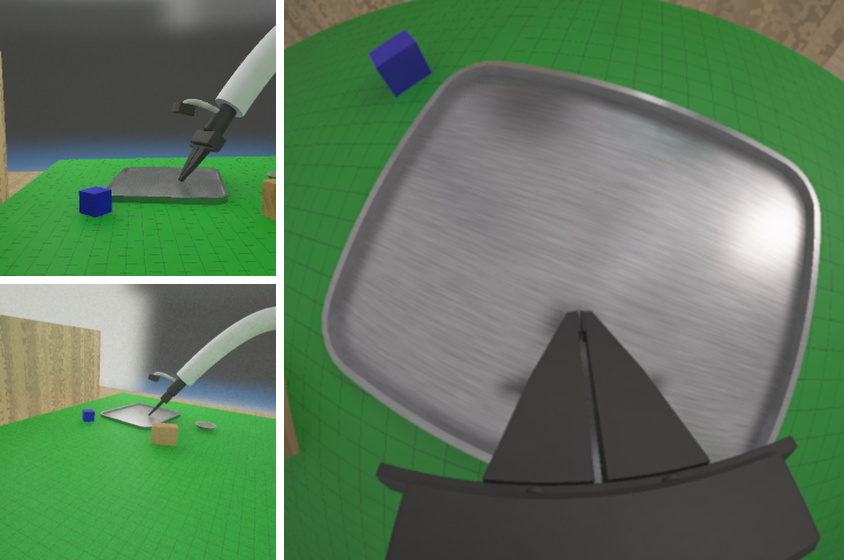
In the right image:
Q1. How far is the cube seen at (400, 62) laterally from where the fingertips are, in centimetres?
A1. left by 14.0 centimetres

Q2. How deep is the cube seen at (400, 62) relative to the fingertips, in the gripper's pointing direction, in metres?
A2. roughly 0.108 metres

